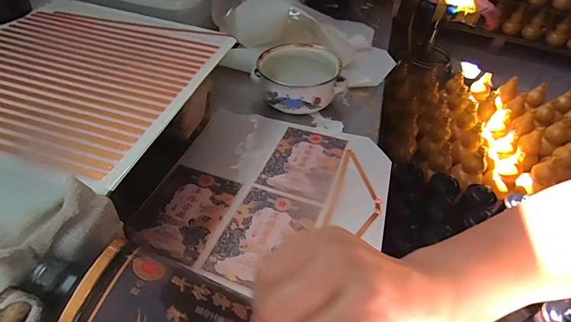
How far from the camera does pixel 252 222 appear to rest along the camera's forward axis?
1.450ft

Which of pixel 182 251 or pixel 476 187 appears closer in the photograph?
pixel 182 251

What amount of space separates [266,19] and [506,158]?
909 mm

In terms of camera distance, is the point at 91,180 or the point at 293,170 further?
the point at 293,170

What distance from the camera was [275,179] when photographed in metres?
0.496

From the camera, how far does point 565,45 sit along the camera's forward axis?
203.2 centimetres

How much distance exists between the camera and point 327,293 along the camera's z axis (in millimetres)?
179

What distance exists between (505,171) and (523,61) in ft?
4.325

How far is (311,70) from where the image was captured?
0.660 meters

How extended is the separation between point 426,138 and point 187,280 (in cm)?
118.9

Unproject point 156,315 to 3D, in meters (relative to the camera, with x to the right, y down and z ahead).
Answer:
(-0.074, 0.089, 0.213)

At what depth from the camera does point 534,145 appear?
1.213 meters

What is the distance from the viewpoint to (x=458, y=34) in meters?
2.113

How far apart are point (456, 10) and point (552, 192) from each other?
1499 mm

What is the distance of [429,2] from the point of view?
5.338ft

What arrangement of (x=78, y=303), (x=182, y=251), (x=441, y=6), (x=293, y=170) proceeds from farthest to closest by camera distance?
(x=441, y=6)
(x=293, y=170)
(x=182, y=251)
(x=78, y=303)

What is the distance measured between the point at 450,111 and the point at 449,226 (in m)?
0.630

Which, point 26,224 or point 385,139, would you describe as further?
point 385,139

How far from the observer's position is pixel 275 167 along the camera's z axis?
515 millimetres

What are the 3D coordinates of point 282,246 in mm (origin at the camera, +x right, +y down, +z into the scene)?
(-2, 46, 199)

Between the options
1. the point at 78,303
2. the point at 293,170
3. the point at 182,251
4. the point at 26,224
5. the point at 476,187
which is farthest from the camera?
the point at 476,187

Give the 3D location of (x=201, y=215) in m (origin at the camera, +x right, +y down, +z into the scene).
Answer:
(-0.101, 0.065, 0.443)

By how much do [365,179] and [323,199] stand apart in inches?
2.84
